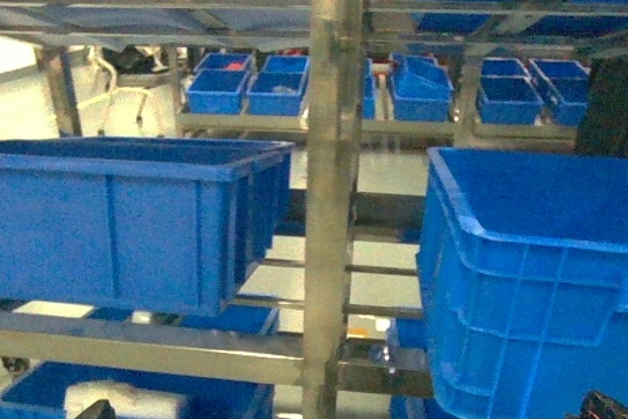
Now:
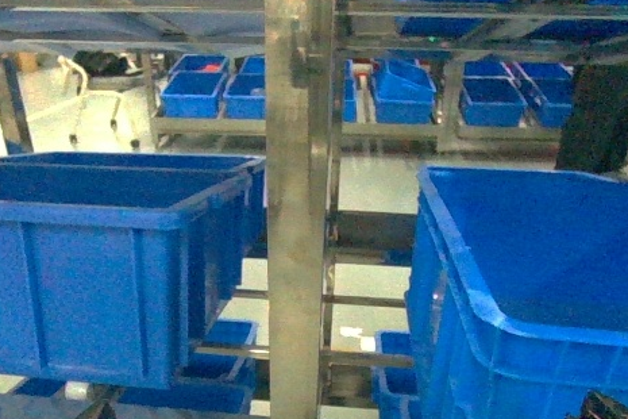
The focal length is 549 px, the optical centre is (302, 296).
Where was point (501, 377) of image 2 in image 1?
[482, 276]
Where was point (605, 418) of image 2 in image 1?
on the gripper
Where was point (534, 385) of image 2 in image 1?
[505, 280]
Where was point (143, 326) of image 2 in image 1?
[199, 263]
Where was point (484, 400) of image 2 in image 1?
[469, 297]
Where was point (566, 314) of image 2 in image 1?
hidden
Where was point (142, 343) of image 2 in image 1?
[198, 277]
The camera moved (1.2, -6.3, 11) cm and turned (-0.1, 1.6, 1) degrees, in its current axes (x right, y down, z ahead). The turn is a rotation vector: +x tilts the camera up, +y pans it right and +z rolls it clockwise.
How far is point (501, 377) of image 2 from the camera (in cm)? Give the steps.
In image 1: (482, 276)
Lens distortion: small
Without the rotation = (482, 276) rotated by (0.1, -1.6, -1) degrees = (465, 272)
Disparity in y = 272 − 377 = -105 px
Pixels from centre = 272 − 296 = -24 px
Depth = (focal length × move down − pixels from centre × move ahead) / disparity = (549 × (-6.3) − (-24) × 11) / (-105) = (-3458.7 − (-264)) / (-105) = -3194.7 / (-105) = 30.4 cm
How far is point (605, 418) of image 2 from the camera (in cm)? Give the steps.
In image 1: it moves with the camera, so can't triangulate
Depth ≈ 9.0 cm
